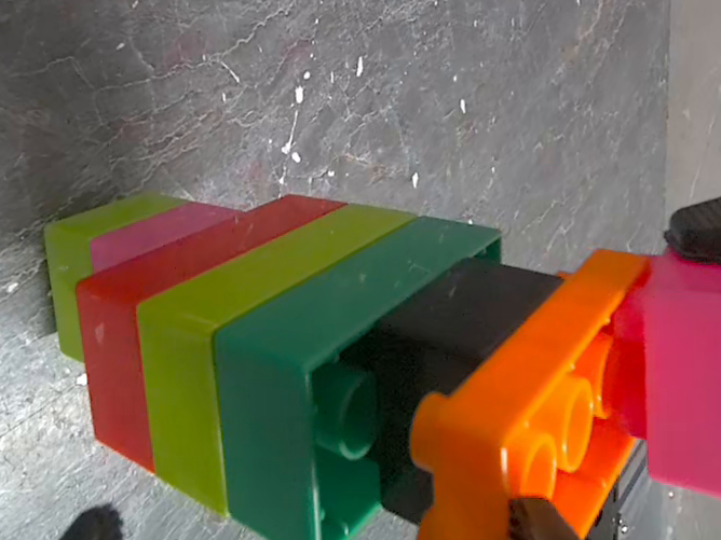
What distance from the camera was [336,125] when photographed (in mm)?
264

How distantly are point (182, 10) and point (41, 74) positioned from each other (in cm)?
4.8

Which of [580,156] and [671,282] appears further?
[580,156]

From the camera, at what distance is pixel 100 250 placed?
0.530 ft

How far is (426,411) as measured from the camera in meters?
0.095

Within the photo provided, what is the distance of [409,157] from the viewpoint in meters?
0.309

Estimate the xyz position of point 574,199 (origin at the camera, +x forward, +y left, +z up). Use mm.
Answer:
(482, -138, 46)

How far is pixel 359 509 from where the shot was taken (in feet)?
0.391

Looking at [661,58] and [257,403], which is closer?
[257,403]

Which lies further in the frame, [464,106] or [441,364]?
[464,106]

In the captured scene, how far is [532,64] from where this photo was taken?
40.0 centimetres

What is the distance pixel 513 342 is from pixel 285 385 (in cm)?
3.3

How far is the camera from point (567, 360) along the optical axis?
104mm

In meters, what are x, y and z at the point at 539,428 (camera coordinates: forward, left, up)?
(0.096, -0.022, -0.018)

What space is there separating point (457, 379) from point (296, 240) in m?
0.053

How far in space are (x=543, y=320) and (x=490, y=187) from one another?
0.880 feet

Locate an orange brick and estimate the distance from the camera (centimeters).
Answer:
(512, 364), 10.4 centimeters

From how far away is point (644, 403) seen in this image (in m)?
0.127
